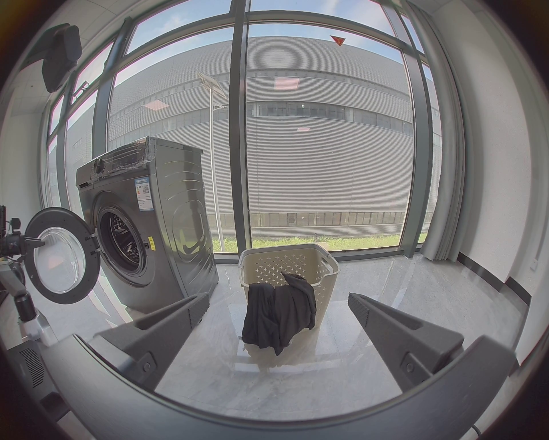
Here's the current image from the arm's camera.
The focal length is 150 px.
Measured from the camera, the spot at (246, 191) is 100.4 cm away.
The segment joining the spot at (352, 216) and the spot at (304, 242) has a length of 44.6 cm.
Measured from the camera, the spot at (319, 220) is 113.8 cm away.
The z-distance from the camera to the spot at (161, 221) is 43.9 cm.
The estimated depth of the spot at (291, 192) from the camera is 106.3 cm.
